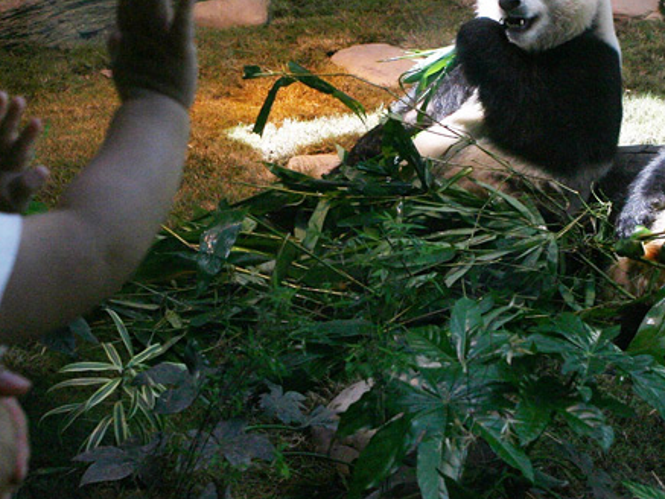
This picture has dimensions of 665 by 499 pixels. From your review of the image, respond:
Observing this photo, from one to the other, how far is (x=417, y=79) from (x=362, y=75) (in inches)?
39.0

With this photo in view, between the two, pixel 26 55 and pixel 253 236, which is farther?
pixel 26 55

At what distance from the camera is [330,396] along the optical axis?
236cm

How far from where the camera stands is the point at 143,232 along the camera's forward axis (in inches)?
32.8

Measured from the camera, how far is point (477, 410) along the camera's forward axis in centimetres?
155

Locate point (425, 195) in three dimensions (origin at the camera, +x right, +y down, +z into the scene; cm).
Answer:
(25, -15, 265)

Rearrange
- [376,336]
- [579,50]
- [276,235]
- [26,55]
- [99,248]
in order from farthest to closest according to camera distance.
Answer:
[26,55], [579,50], [276,235], [376,336], [99,248]

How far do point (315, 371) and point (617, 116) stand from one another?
5.75ft

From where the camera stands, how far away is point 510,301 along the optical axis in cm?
226

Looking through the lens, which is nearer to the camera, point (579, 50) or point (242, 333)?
point (242, 333)

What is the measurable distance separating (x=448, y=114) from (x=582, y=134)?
0.47 metres

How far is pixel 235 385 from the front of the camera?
6.10 ft

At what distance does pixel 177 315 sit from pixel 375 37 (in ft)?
9.49

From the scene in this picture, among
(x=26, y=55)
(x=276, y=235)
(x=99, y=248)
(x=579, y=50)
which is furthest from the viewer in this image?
(x=26, y=55)

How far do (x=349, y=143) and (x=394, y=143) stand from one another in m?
1.22

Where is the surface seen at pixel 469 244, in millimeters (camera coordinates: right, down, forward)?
(346, -12, 2456)

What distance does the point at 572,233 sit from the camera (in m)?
2.70

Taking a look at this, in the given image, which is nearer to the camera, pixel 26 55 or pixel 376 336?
pixel 376 336

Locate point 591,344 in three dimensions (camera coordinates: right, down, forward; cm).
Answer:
(43, 16, 163)

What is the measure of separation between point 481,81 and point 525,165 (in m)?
0.32

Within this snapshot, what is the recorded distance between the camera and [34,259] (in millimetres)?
763

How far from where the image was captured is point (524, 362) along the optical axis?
65.1 inches

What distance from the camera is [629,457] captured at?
2202 mm
